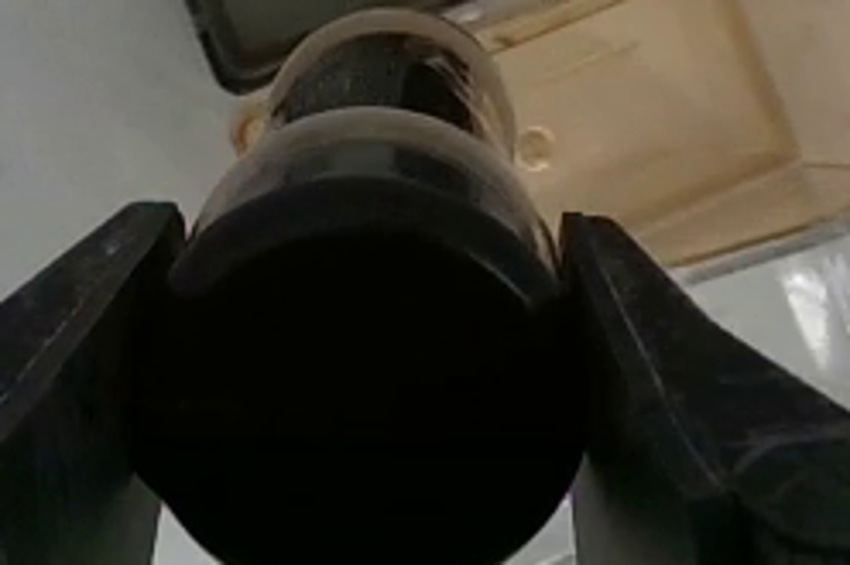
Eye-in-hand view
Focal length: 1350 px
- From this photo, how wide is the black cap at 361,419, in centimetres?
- Approximately 4 cm.
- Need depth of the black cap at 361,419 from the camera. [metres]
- Approximately 0.12 m.
